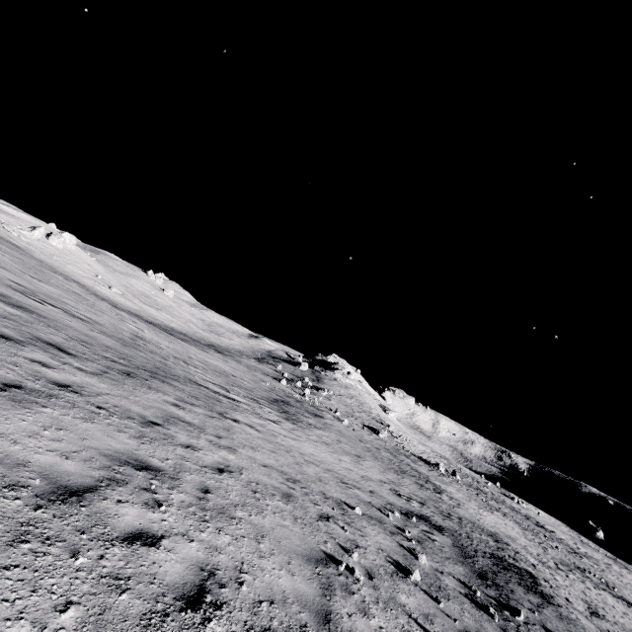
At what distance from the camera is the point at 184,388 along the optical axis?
1427 cm

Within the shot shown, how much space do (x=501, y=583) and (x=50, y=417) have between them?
15.9 m

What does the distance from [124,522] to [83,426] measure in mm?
2627

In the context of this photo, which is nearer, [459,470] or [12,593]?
[12,593]

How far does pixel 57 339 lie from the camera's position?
397 inches

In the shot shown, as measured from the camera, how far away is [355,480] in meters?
15.9

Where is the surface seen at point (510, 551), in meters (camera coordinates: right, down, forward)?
(12.00, 14.57, 19.55)

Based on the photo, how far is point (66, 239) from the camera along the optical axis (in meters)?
58.6

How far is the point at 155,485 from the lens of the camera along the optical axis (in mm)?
5625

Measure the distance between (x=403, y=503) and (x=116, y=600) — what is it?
16678 millimetres

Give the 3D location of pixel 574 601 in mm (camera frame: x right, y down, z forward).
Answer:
(12756, 14122, 15609)

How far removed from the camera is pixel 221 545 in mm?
5066

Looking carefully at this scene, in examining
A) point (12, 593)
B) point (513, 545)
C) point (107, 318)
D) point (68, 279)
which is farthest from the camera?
point (68, 279)

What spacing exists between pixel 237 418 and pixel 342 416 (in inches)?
1812

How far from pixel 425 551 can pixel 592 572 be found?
36610 mm

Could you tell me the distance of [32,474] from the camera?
414 centimetres

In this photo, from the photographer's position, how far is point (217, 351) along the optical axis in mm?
59594

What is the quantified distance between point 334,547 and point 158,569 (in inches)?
189

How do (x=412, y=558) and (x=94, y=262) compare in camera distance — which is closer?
(x=412, y=558)

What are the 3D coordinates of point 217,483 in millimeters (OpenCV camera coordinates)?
(-2218, 3778, 7133)

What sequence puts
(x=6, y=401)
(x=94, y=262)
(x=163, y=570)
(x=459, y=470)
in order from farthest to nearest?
(x=459, y=470)
(x=94, y=262)
(x=6, y=401)
(x=163, y=570)

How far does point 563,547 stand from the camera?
3797 centimetres
